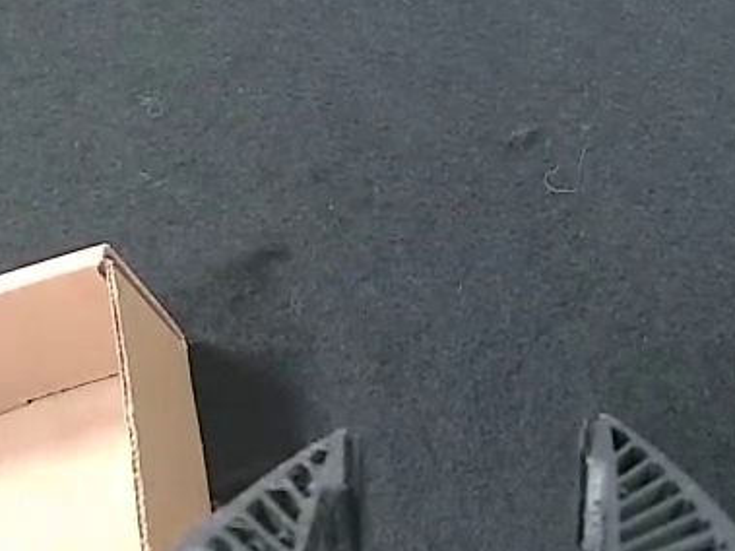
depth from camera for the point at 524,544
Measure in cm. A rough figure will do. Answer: approximately 21 centimeters
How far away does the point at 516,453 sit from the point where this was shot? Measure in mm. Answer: approximately 224 millimeters
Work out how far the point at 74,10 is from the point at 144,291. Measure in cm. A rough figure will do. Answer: approximately 17 centimeters
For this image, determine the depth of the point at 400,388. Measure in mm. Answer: approximately 242 millimeters
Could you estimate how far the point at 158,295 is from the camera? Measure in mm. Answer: approximately 278 millimeters
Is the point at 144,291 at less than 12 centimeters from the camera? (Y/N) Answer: N
